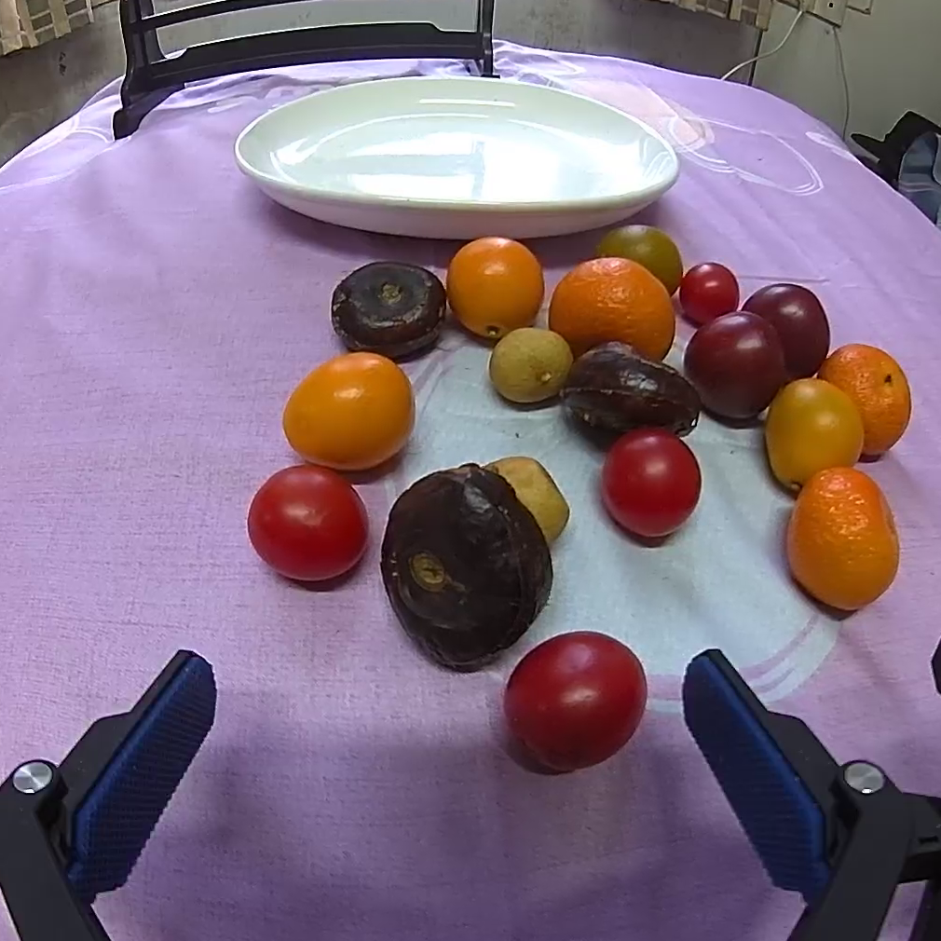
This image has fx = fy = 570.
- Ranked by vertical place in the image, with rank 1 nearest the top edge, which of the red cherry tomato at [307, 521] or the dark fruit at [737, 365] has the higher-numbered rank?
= the red cherry tomato
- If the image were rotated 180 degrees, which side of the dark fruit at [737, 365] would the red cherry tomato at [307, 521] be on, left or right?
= right
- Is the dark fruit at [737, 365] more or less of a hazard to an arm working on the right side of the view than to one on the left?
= more
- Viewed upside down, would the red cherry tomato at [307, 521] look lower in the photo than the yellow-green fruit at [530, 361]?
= no
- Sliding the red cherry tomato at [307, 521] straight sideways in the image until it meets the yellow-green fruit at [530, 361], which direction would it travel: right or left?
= right
